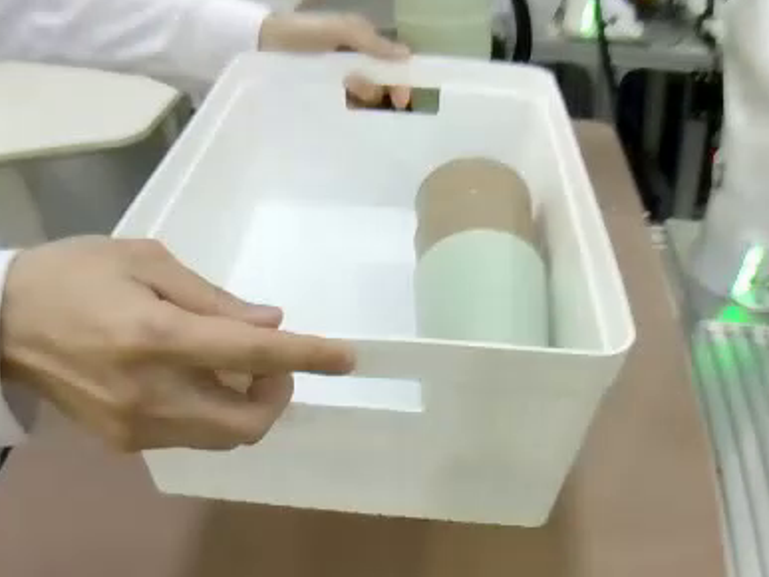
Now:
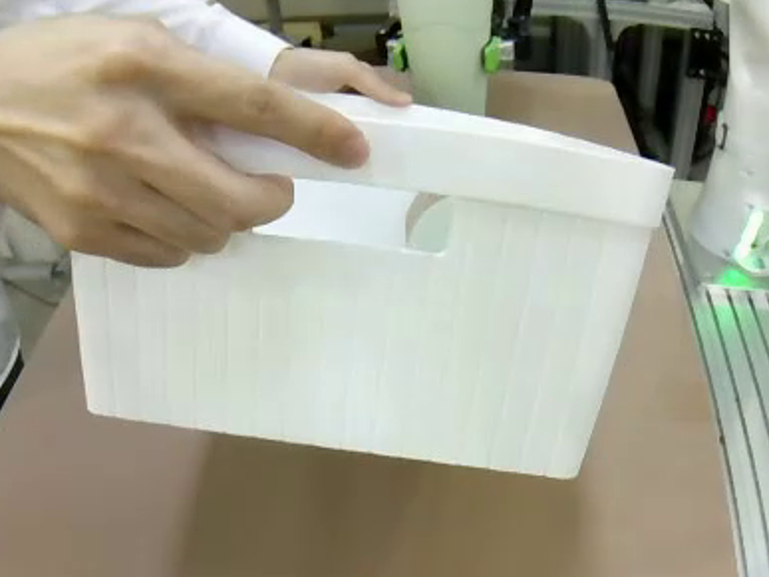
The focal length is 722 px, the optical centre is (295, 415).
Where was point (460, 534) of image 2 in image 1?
[459, 558]
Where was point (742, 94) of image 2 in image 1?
[737, 134]
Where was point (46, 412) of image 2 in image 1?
[63, 442]
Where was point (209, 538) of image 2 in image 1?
[219, 562]
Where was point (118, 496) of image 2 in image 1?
[132, 522]
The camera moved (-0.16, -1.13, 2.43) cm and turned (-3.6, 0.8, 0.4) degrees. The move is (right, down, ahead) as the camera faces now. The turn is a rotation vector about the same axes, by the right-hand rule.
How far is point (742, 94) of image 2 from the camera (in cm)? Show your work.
Match in image 1: (737, 134)
Lens distortion: too large to triangulate
Depth ~ 68.7 cm
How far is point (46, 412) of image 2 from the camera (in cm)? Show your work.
Match in image 1: (63, 442)
Lens distortion: too large to triangulate
Depth ~ 60.1 cm
